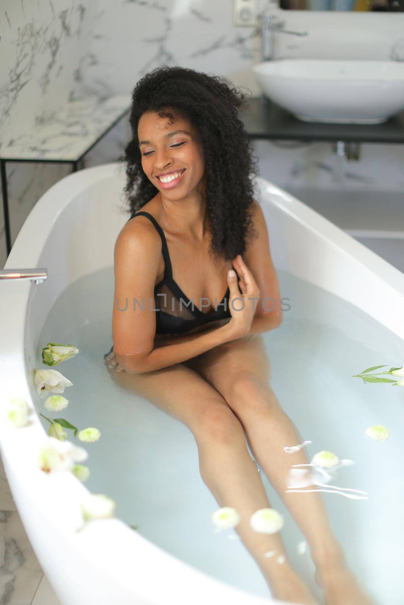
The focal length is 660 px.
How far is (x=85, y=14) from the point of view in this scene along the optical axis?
2719mm

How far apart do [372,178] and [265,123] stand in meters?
0.80

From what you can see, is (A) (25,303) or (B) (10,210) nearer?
(A) (25,303)

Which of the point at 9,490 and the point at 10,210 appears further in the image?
the point at 10,210

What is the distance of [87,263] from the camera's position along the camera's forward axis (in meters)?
2.09

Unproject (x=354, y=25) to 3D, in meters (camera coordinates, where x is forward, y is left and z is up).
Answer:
(2.89, -0.67, 1.22)

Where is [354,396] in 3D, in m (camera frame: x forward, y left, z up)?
(1.52, -0.35, -0.22)

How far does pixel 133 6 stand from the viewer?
2.94 meters

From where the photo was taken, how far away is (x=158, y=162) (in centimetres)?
142

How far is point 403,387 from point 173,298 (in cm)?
57

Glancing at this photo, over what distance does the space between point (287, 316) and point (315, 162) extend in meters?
1.52

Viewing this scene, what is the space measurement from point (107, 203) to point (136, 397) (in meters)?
0.88

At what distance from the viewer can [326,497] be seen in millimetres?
1178

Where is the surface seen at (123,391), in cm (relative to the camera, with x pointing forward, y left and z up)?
(151, 18, -21)

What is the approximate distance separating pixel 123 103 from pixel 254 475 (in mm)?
2278

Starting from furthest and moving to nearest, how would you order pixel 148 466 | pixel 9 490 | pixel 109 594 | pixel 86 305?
1. pixel 86 305
2. pixel 9 490
3. pixel 148 466
4. pixel 109 594

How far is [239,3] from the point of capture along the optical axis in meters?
2.88

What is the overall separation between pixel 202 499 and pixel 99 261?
1117 millimetres

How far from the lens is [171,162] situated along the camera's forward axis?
4.68 ft

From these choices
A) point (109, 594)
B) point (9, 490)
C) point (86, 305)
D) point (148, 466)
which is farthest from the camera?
point (86, 305)

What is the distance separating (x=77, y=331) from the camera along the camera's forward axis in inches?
68.6

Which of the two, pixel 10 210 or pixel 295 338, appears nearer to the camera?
pixel 295 338

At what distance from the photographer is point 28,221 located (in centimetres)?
181
